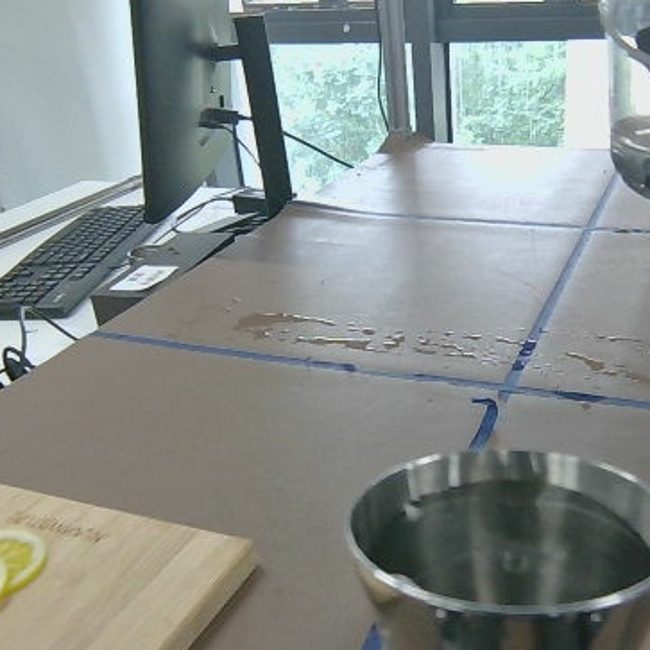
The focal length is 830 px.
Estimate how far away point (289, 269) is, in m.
0.905
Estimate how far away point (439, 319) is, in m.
0.775
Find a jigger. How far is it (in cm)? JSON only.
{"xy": [516, 570], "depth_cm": 18.2}
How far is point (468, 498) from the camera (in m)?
0.182
